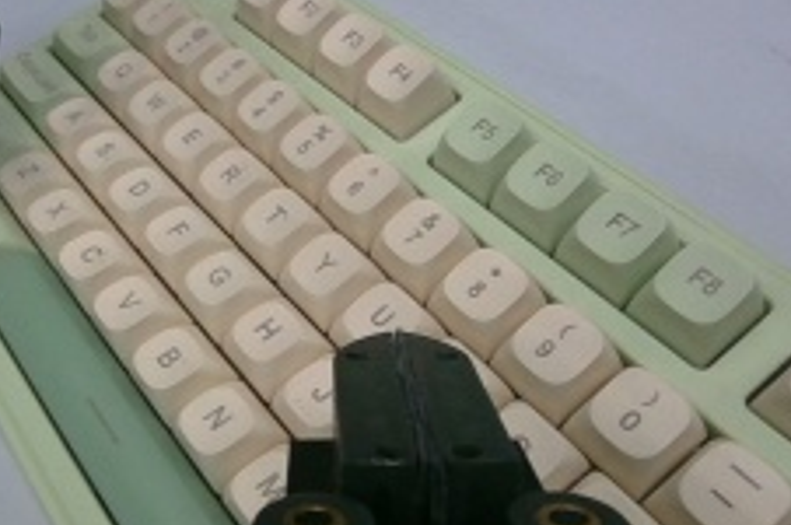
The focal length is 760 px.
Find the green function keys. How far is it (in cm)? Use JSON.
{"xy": [593, 218], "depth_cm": 14.9}
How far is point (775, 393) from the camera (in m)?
0.130
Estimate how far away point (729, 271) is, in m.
0.137
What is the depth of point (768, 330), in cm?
13.9
